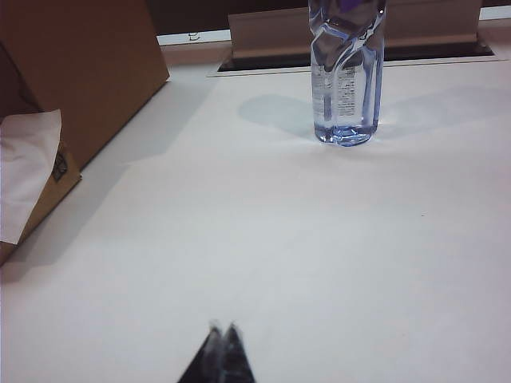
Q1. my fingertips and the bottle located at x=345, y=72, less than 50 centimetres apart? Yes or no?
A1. Yes

